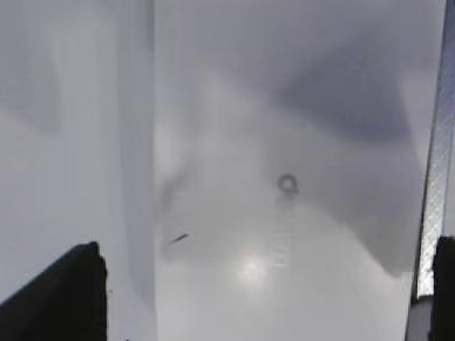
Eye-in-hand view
Laterally, the eraser lies away from the gripper tips by 0.7 centimetres to the right.
The gripper's vertical error to the eraser, expressed in its own frame, is 1.7 centimetres up.
To be level with the eraser, the gripper must still advance 1.8 centimetres.
